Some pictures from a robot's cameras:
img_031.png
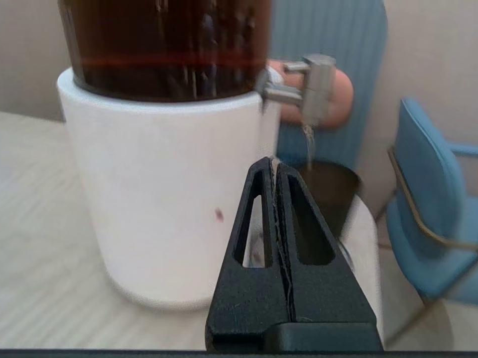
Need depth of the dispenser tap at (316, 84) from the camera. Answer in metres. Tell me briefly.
About 0.285 m from the camera.

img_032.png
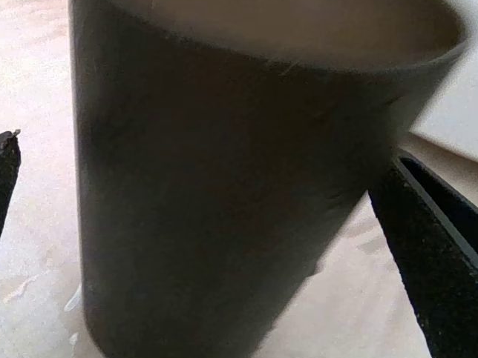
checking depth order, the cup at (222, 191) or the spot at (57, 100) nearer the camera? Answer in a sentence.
The cup at (222, 191) is closer to the camera.

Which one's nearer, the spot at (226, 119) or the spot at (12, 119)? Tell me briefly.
The spot at (226, 119), it seems.

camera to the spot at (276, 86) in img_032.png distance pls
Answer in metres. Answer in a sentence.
The spot at (276, 86) in img_032.png sits about 0.077 m away.

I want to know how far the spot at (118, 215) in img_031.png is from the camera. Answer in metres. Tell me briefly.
0.318 m or so.

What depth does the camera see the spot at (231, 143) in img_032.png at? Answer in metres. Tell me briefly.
Depth: 0.085 m.

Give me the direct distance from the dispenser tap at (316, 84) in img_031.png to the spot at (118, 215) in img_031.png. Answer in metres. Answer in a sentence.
My estimate is 0.223 m.

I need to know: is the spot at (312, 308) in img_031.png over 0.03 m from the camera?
yes

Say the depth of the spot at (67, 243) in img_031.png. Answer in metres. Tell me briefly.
Looks like 0.471 m.

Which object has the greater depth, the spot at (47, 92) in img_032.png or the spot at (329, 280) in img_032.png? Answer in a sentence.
I'd go with the spot at (47, 92) in img_032.png.

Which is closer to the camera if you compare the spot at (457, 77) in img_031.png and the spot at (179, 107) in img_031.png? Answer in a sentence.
The closer one is the spot at (179, 107) in img_031.png.

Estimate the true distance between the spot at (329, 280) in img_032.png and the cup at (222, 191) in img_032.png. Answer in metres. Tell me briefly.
Just about 0.111 m.

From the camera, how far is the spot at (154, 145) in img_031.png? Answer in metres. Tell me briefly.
0.268 m, roughly.

